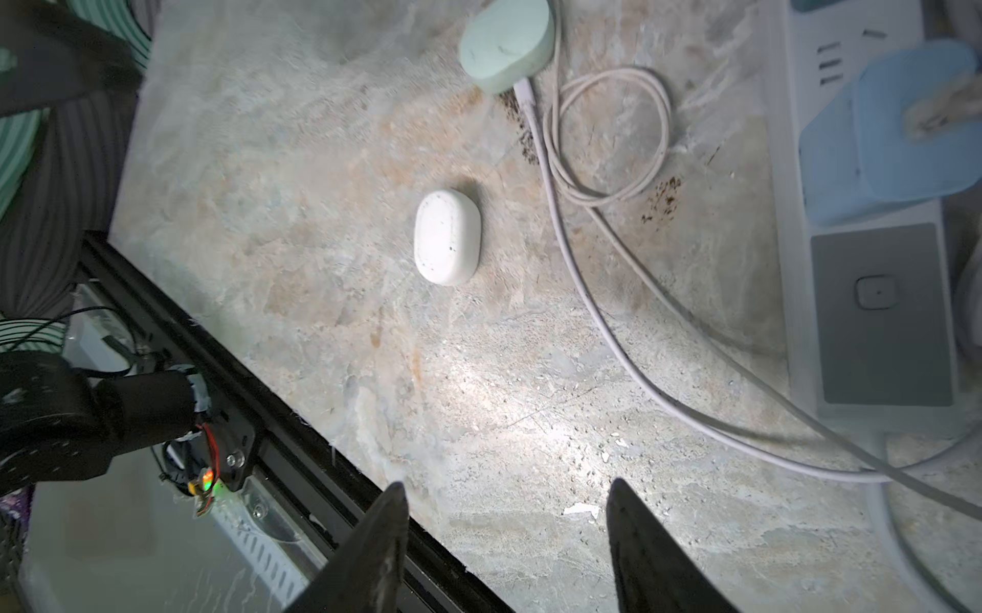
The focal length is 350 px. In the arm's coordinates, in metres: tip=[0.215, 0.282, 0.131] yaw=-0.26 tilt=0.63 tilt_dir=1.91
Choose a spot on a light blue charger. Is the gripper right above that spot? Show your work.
Light blue charger: at (871, 171)
Going straight down, the gripper lands at: (579, 401)
Offset right in the image ≈ 0.103 m
Offset up in the image ≈ 0.092 m
Image right, in the arm's axes = (cos(yaw), sin(yaw)) = (cos(-0.26), sin(-0.26)) = (0.966, -0.257)
Image up, in the arm's axes = (-sin(yaw), cos(yaw)) = (0.257, 0.966)
Move = offset right × image right + offset up × image up = 0.103 × (0.966, -0.257) + 0.092 × (0.257, 0.966) = (0.123, 0.062) m
New position = tip + move = (0.215, 0.282) + (0.123, 0.062) = (0.338, 0.344) m
Distance to move = √(0.123² + 0.062²) = 0.138 m
Lined up (within 0.02 m)? 0.138 ≥ 0.02, so no
